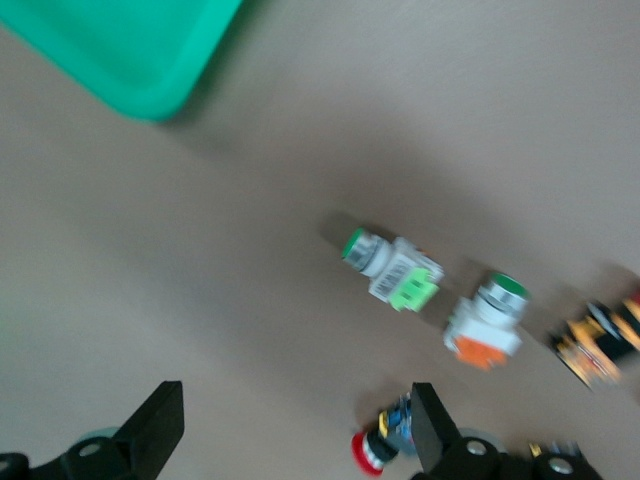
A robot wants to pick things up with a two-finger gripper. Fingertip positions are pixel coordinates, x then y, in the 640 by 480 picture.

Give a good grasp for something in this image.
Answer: [[366, 291], [413, 230]]

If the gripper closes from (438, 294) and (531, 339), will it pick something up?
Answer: Yes

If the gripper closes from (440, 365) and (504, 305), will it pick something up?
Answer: No

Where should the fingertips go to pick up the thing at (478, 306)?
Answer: [[448, 302], [521, 329]]

